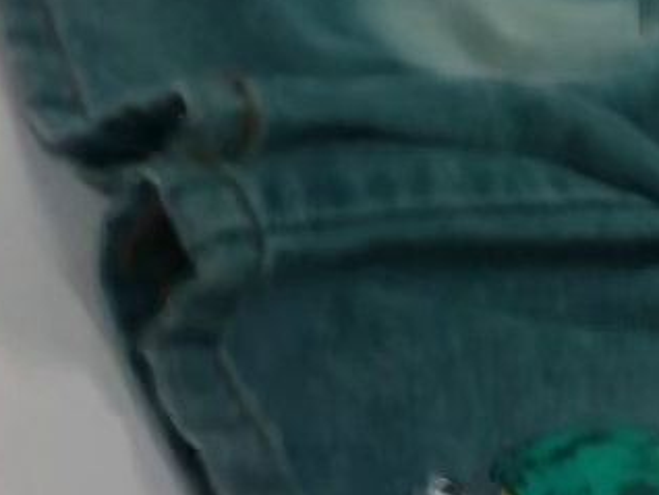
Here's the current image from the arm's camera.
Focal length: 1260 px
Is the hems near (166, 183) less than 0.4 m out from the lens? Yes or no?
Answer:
Yes.
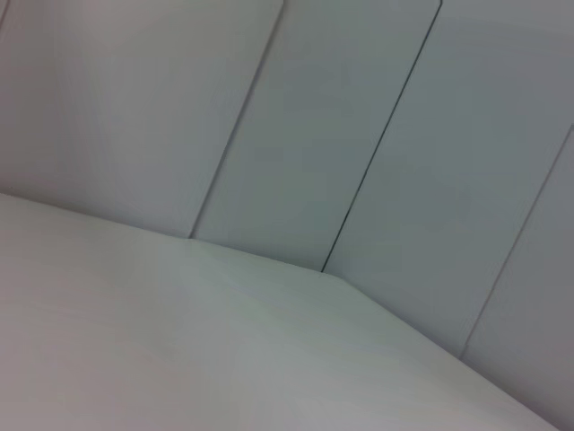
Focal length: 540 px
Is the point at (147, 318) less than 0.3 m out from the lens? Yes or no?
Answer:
No.
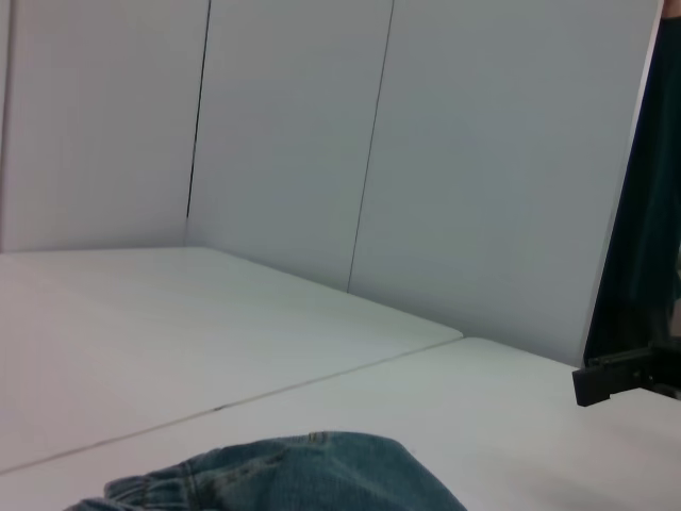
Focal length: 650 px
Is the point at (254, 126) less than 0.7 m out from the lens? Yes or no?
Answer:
No.
